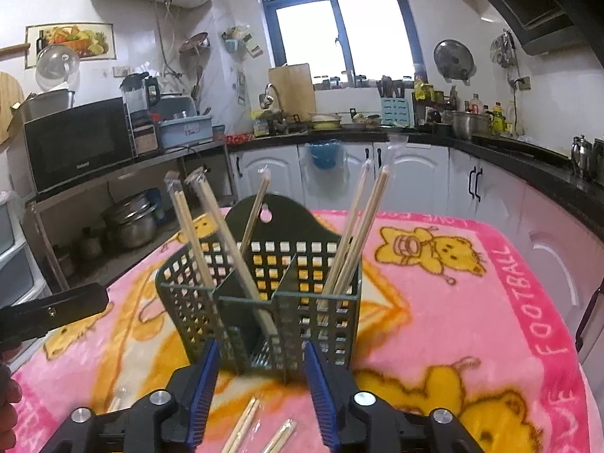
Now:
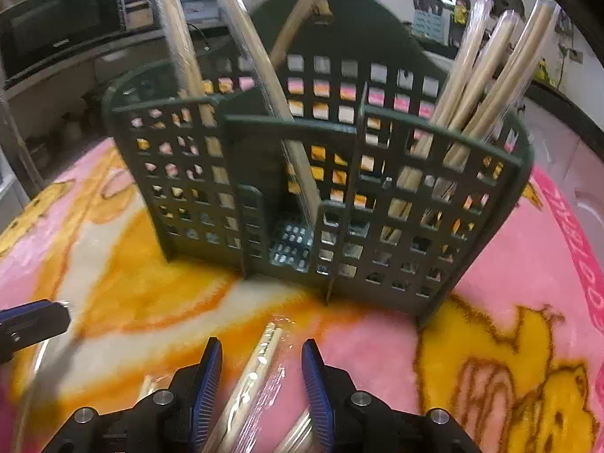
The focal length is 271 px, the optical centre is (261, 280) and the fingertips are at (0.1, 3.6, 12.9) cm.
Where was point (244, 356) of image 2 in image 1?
[237, 417]
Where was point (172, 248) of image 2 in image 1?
[195, 358]
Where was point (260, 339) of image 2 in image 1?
[246, 406]
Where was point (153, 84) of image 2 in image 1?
[178, 264]
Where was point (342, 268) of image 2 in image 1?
[290, 364]
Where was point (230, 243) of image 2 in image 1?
[228, 355]
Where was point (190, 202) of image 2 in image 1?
[205, 334]
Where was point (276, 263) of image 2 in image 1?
[254, 365]
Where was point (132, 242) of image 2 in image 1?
[167, 354]
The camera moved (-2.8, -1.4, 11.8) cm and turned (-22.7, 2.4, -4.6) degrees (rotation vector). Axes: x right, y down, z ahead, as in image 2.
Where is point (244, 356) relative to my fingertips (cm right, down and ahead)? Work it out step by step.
Same point in image 1: (237, 417)
Lens distortion: too large to triangulate
Depth: about 13.3 cm
Right of the camera: about -0.8 cm
Down from the camera: about 3.9 cm
From the fingertips = (right, down, depth) - fingertips = (-0.8, 3.9, 13.3) - (0.1, 3.6, 12.9) = (-0.9, 0.3, 0.4) cm
Between the fingers? yes
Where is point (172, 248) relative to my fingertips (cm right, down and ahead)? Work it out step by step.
Same point in image 1: (195, 358)
Lens distortion: too large to triangulate
Depth: about 17.2 cm
Right of the camera: about -5.9 cm
Down from the camera: about -2.1 cm
From the fingertips = (right, down, depth) - fingertips = (-5.9, -2.1, 17.2) - (0.1, 3.6, 12.9) = (-6.0, -5.7, 4.3) cm
Between the fingers? no
